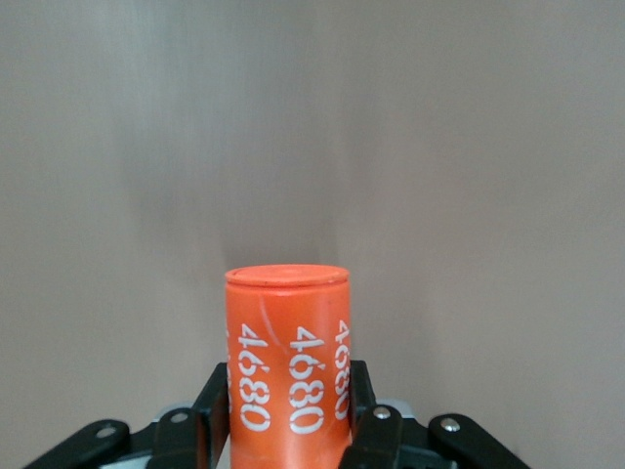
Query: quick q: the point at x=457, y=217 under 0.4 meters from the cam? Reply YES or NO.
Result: YES
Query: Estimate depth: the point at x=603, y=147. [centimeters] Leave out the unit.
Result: 23.9
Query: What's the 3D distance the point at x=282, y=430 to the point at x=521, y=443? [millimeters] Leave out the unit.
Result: 203
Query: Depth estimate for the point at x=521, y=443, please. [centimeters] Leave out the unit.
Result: 24.1
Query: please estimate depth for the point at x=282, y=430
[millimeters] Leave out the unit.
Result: 117
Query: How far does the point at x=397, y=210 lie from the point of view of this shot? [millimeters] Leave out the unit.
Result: 219
